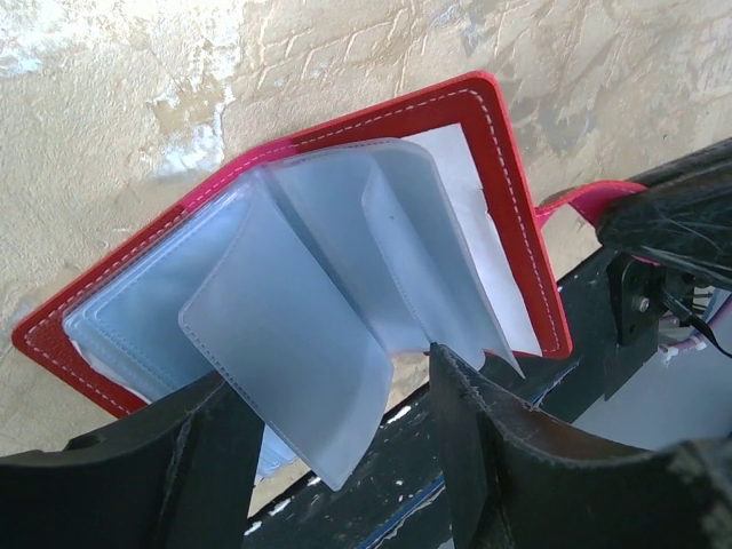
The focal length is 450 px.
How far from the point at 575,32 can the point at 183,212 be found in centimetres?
18.6

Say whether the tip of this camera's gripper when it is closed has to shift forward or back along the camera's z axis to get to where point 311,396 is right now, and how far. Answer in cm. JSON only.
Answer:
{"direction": "back", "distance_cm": 1.8}

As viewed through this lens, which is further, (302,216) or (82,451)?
(302,216)

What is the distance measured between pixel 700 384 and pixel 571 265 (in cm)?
28.1

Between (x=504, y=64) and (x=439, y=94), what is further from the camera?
(x=504, y=64)

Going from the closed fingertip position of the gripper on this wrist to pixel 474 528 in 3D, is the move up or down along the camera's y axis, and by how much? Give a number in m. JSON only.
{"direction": "down", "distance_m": 0.026}

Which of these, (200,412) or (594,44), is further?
(594,44)

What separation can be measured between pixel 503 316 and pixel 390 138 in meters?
0.07

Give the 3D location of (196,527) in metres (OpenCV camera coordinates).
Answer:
(-0.034, 0.048, 0.084)

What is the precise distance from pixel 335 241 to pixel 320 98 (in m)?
0.05

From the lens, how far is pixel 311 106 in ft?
0.48

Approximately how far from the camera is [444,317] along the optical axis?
140 millimetres

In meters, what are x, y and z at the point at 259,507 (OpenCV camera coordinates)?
(-0.048, 0.097, 0.187)

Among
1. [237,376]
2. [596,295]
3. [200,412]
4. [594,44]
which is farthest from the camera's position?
[596,295]

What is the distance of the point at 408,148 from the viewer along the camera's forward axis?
0.11m

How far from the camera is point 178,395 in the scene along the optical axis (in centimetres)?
9.7

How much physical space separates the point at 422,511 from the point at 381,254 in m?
0.18

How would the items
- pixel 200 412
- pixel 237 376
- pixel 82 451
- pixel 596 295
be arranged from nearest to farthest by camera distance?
pixel 82 451 < pixel 200 412 < pixel 237 376 < pixel 596 295

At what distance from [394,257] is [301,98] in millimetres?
62

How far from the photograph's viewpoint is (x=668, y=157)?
0.907 ft

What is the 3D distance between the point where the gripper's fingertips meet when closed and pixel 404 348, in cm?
1.9

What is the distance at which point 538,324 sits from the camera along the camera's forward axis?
0.14 meters

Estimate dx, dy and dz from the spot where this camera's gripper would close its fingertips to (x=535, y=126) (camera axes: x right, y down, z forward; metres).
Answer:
(0.083, -0.094, 0.056)

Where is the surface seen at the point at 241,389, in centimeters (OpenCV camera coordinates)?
(-3.3, 2.8, 11.2)

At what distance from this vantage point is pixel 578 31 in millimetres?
199

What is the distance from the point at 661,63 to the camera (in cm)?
24.1

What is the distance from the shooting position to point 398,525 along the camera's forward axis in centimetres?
23.4
